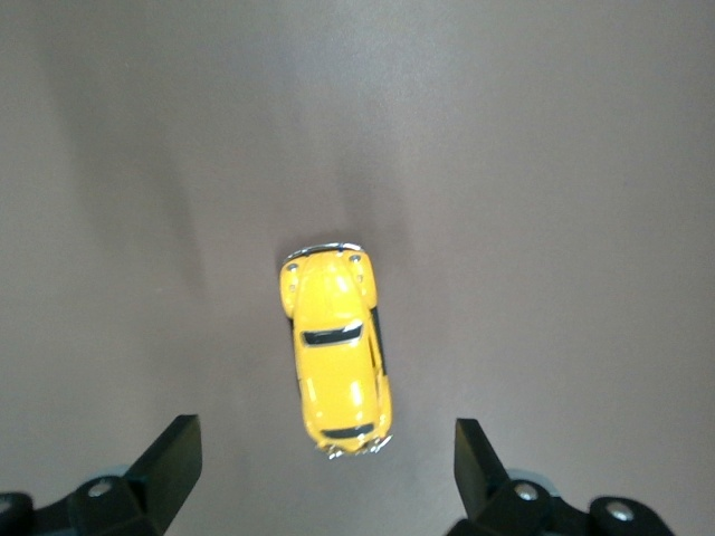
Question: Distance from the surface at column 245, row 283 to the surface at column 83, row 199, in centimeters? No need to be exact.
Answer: About 9 centimeters.

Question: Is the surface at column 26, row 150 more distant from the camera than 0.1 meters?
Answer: Yes.

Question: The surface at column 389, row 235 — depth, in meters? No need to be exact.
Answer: About 0.23 meters.

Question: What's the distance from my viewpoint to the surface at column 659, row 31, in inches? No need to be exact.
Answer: About 9 inches.

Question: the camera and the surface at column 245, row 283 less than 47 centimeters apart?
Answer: Yes.

